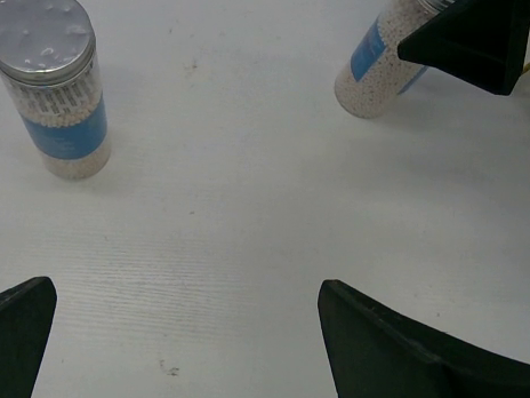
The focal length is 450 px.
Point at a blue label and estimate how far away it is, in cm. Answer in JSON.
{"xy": [74, 142], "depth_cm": 31.2}
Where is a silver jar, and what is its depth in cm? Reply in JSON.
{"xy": [41, 39], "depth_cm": 23.9}
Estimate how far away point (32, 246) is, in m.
0.356
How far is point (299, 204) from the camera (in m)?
0.394
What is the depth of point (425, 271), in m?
0.392
